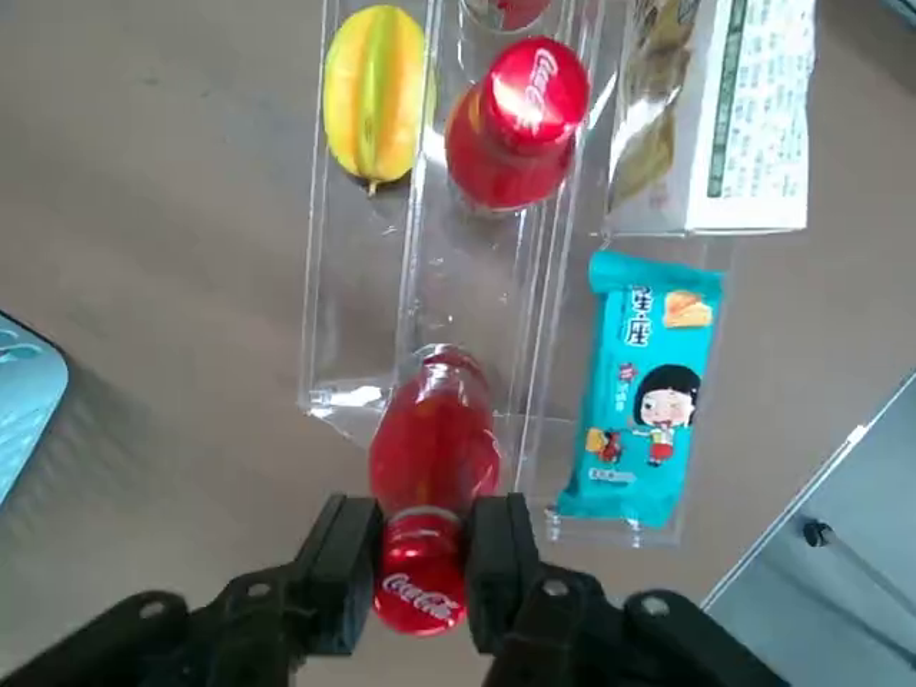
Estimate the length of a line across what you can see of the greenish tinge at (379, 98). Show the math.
Physical span ≈ 6.3 cm
Edge pixels: (324, 96), (422, 101)
Apparent span = √((422 - 324)² + (101 - 96)²) = 98 px
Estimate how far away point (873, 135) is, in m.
0.40
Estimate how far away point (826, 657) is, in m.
1.35
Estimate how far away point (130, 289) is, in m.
0.41
